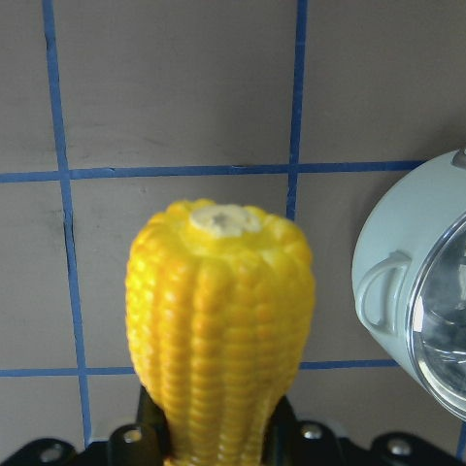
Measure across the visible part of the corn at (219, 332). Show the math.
Real size ~ 4.9 cm
Endpoints: (127, 332), (308, 332)
Size in the image = 308 - 127 = 181 px
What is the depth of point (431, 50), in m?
0.439
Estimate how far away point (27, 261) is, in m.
0.498
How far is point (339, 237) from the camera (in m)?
0.494
